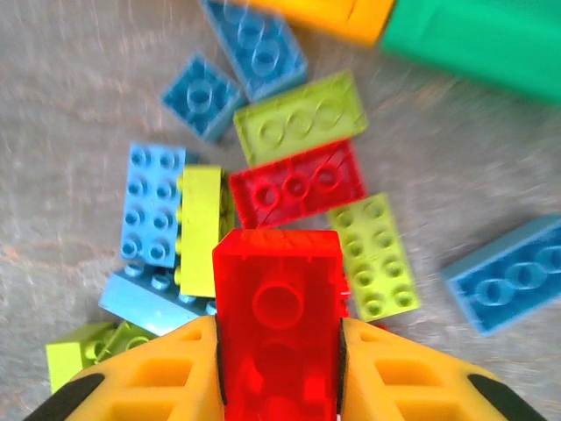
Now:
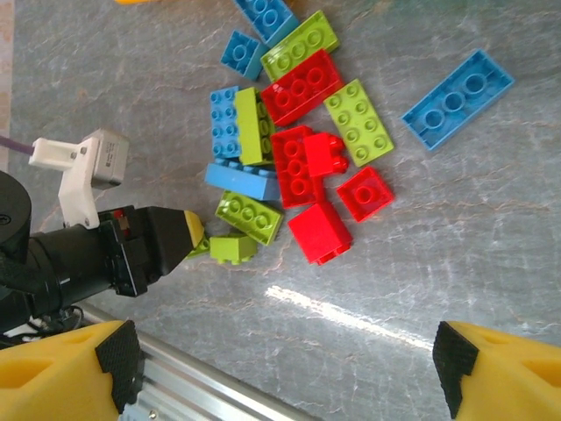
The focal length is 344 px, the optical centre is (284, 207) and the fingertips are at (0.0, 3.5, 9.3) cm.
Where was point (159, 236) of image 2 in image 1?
out of view
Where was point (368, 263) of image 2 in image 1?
out of view
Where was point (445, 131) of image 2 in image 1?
[509, 312]
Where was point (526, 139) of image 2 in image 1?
out of view
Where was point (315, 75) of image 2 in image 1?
[325, 175]
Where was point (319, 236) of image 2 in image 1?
out of view
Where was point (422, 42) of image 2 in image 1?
[476, 166]
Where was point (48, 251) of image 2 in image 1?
out of view
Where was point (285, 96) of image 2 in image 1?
[268, 192]
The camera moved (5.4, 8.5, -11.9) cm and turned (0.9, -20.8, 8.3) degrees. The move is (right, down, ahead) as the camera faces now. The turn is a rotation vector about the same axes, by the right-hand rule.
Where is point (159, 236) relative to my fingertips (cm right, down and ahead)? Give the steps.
Match in image 1: out of view, so can't triangulate
Depth by eye: about 27.8 cm
Right of the camera = (x - centre x) * depth / focal length = (159 - 284) * 27.8 / 344 = -10.1 cm
Down from the camera = (y - centre y) * depth / focal length = (236 - 207) * 27.8 / 344 = 2.3 cm
From the fingertips = (right, down, depth) - fingertips = (-10.1, 2.3, 27.8) - (0.0, 3.5, 9.3) = (-10.1, -1.2, 18.5) cm
Would the fingertips close on that exact spot? no
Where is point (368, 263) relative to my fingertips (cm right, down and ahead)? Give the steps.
Match in image 1: out of view, so can't triangulate
Depth by eye: about 28.2 cm
Right of the camera = (x - centre x) * depth / focal length = (368 - 284) * 28.2 / 344 = 6.9 cm
Down from the camera = (y - centre y) * depth / focal length = (263 - 207) * 28.2 / 344 = 4.6 cm
From the fingertips = (right, down, depth) - fingertips = (6.9, 4.6, 28.2) - (0.0, 3.5, 9.3) = (6.9, 1.1, 18.9) cm
Would the fingertips close on that exact spot? no
